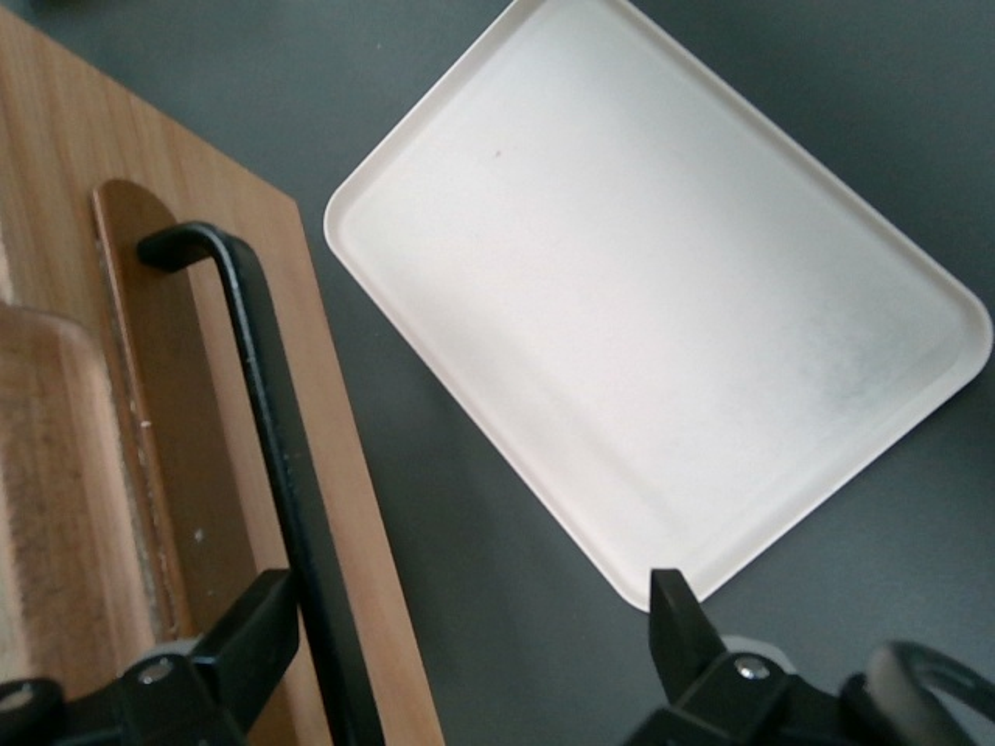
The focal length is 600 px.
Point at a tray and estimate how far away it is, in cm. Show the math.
Position in the image: (681, 327)
Endpoints: (467, 53), (834, 490)
Size in the image = √((834 − 467)² + (490 − 53)²) = 571 px
Actual size ≈ 38.7 cm
Depth = focal length × actual size / size in the image = 600 × 38.7 / 571 = 40.7 cm
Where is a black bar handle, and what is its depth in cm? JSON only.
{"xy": [171, 249], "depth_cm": 18.4}
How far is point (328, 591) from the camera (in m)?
0.15
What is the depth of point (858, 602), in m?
0.35
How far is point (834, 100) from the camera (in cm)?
37.4
